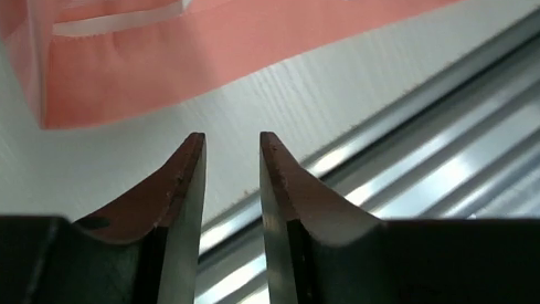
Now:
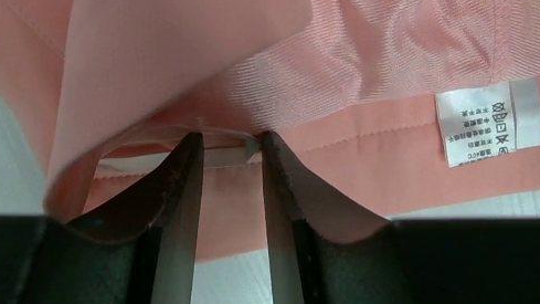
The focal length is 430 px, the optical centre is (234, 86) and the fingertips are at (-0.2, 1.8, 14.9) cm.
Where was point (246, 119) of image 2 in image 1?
out of view
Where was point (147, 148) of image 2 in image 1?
[90, 9]
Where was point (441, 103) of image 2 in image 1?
out of view
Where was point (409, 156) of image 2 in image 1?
out of view
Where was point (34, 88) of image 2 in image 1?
out of view
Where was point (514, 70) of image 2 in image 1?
out of view
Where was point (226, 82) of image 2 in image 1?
out of view
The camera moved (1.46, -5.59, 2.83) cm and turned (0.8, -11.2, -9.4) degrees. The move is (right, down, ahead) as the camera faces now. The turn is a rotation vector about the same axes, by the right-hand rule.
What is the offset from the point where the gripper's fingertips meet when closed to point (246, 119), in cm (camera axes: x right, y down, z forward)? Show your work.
In image 1: out of view, so can't triangulate
Depth by eye ≈ 14.7 cm
Right of the camera = (x - centre x) * depth / focal length = (246 - 234) * 14.7 / 430 = 0.4 cm
Down from the camera = (y - centre y) * depth / focal length = (119 - 86) * 14.7 / 430 = 1.1 cm
From the fingertips = (right, down, depth) - fingertips = (0.4, 1.1, 14.7) - (-0.2, 1.8, 14.9) = (0.6, -0.7, -0.2) cm
Between the fingers? yes
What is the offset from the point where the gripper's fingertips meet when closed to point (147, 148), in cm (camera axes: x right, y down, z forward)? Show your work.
In image 1: (90, 9)
Lens distortion: small
Without the rotation = (90, 9) rotated by (-0.8, 11.2, 9.4) degrees = (192, 3)
Parallax in y = 3 - 148 = -145 px
Pixels from centre = 3 - 86 = -83 px
Depth = (focal length * move down - pixels from centre * move ahead) / parallax = (430 * (-5.59) - (-83) * 2.83) / (-145) = (-2403.7 - (-234.89)) / (-145) = -2168.81 / (-145) = 15.0 cm
Right of the camera = (x - centre x) * depth / focal length = (147 - 234) * 15.0 / 430 = -3.0 cm
Down from the camera = (y - centre y) * depth / focal length = (148 - 86) * 15.0 / 430 = 2.2 cm
From the fingertips = (right, down, depth) - fingertips = (-3.0, 2.2, 15.0) - (-0.2, 1.8, 14.9) = (-2.8, 0.4, 0.1) cm
Between the fingers? maybe
